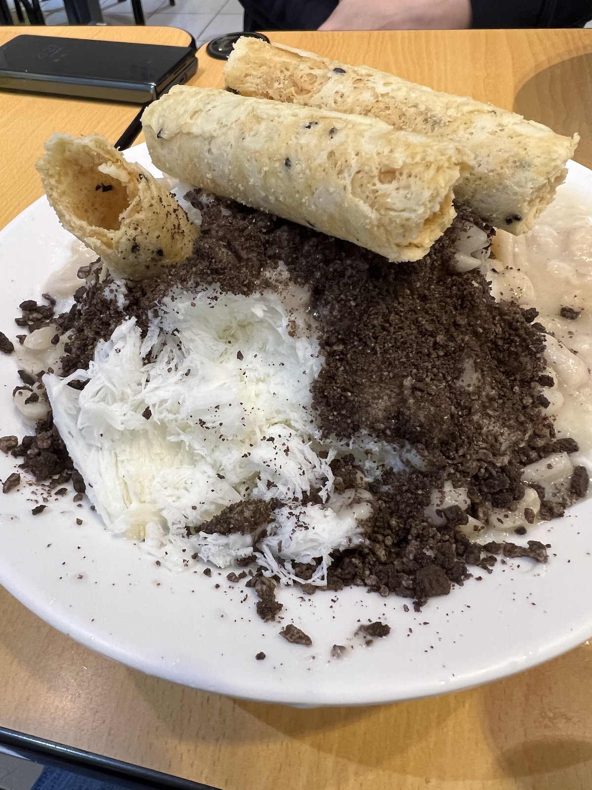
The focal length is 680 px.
> I'm wondering how far the rolled egg roll cookie seen at [409, 106] is from the point at [321, 74]. Use a full sentence.
A straight line from the point at [321, 74] to the rolled egg roll cookie seen at [409, 106] would be 0.034 metres long.
> I'm wondering how far the point at [409, 347] is from the point at [248, 434]. Use a full sentence.
A straight line from the point at [248, 434] to the point at [409, 347] would be 0.055 metres long.
> So how far away from us is the rolled egg roll cookie seen at [409, 106] in this picture? Use a full sentence.
The z-distance from the camera to the rolled egg roll cookie seen at [409, 106] is 0.209 metres.
> Check whether the distance from the camera to the point at [321, 74] is below 0.4 metres.
yes
> Where along the depth axis is the point at [248, 434], counting from the camera? Use a full sentence.
From where the picture was taken, the point at [248, 434] is about 0.210 metres away.
> Checking: how far is the point at [235, 308] from my camera right now? Use a full sentence.
Relative to the camera, the point at [235, 308] sits at a depth of 0.209 metres.
> The point at [409, 347] — depth? Use a full sentence.
The picture puts the point at [409, 347] at a depth of 0.196 metres.
